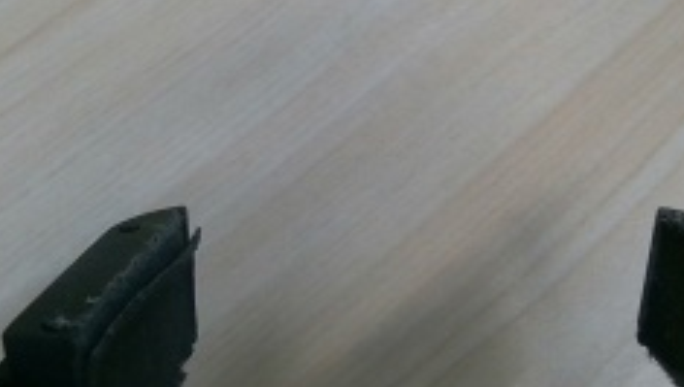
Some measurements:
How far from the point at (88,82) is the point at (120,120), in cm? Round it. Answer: 1 cm.
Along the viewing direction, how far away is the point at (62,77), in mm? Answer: 137 mm.
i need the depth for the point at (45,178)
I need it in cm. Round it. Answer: 13 cm.
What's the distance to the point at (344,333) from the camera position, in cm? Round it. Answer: 13 cm.
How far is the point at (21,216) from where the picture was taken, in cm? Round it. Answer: 13 cm.
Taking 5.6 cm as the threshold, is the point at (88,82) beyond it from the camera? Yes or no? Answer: Yes.
